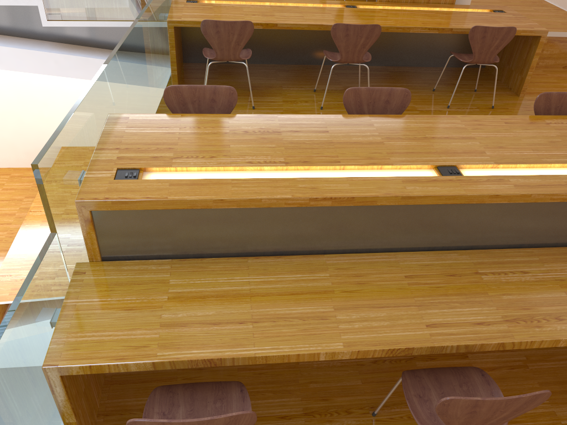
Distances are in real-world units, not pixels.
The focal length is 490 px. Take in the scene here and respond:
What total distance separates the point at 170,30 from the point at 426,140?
2371mm

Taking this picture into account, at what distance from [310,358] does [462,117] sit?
1645mm

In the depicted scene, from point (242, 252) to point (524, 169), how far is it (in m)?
1.38

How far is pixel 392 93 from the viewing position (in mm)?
2742

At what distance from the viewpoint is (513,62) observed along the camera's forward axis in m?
4.61

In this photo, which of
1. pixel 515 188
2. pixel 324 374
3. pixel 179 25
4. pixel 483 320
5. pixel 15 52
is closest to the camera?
pixel 483 320

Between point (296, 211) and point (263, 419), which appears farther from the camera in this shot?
point (263, 419)

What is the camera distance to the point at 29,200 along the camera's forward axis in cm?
852

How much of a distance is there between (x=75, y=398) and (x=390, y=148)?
5.65ft

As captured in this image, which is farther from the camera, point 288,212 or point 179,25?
point 179,25

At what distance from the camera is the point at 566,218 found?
224cm

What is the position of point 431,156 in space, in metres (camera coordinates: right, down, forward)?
(0.70, -0.27, 2.32)

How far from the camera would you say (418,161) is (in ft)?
7.45

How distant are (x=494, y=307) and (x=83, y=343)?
5.19ft

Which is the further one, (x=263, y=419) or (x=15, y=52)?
(x=15, y=52)

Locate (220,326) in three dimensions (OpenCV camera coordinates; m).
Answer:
(-0.24, 0.42, 1.83)

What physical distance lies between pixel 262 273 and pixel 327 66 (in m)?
3.34

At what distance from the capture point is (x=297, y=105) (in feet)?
13.5

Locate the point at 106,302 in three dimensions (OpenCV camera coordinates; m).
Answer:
(-0.68, 0.35, 1.89)

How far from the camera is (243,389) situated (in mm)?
1863

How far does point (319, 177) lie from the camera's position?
7.08 ft

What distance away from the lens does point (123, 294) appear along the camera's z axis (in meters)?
1.93

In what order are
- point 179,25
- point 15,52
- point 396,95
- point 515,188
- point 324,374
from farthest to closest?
point 15,52, point 179,25, point 396,95, point 324,374, point 515,188
